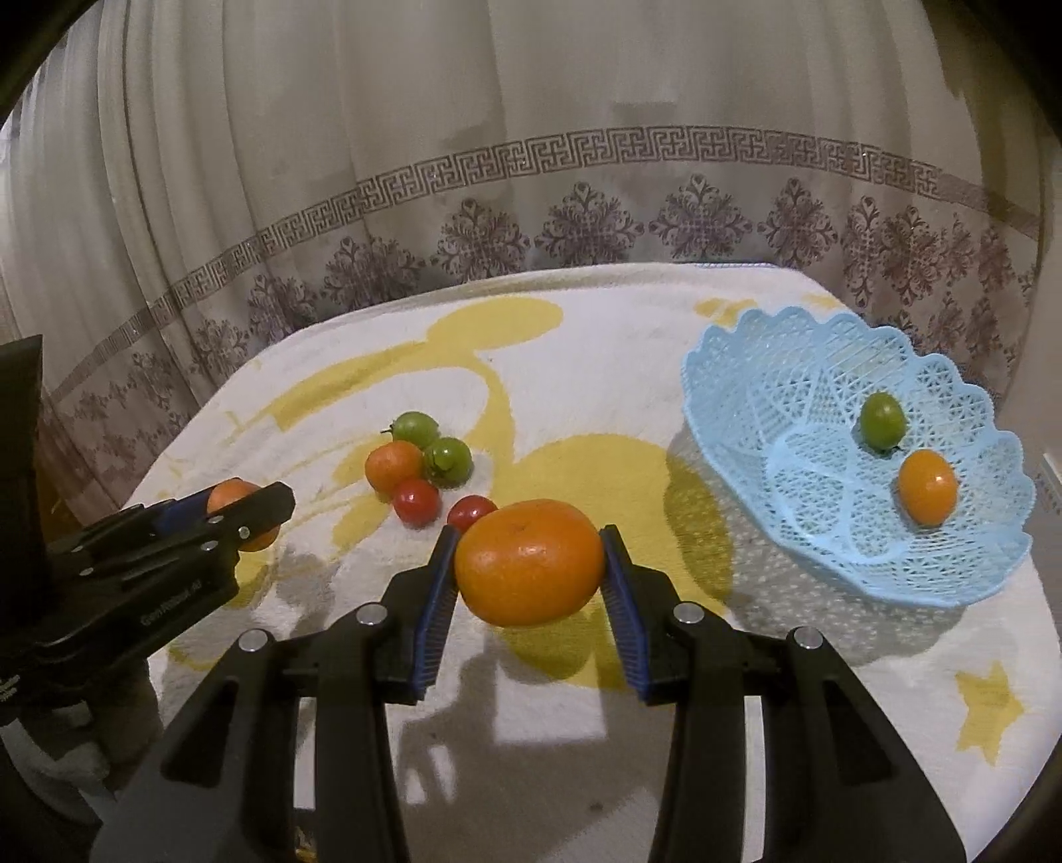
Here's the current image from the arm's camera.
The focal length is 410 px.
open gripper how much for the green fruit near [448, 459]?
Answer: 0.029 m
The orange fruit near [529, 564] is how far from the camera?
Answer: 0.099 m
Say the depth of the light blue lattice basket.
Answer: 0.223 m
